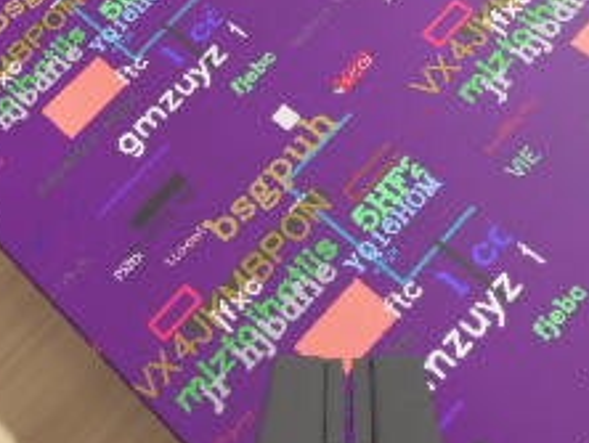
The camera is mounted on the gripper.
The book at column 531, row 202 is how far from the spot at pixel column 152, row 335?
I'd say 6.6 centimetres.
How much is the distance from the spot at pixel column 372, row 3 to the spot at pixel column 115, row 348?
7.6 centimetres or so.
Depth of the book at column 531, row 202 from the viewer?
Around 14.1 centimetres.
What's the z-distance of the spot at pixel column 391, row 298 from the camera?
Roughly 14.1 centimetres.
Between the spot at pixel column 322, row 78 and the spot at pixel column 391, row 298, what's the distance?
approx 4.3 centimetres
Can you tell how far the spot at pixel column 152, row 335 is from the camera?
15.0 centimetres, roughly.
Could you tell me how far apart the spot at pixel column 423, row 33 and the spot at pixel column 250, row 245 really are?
Somewhere around 4.8 centimetres.
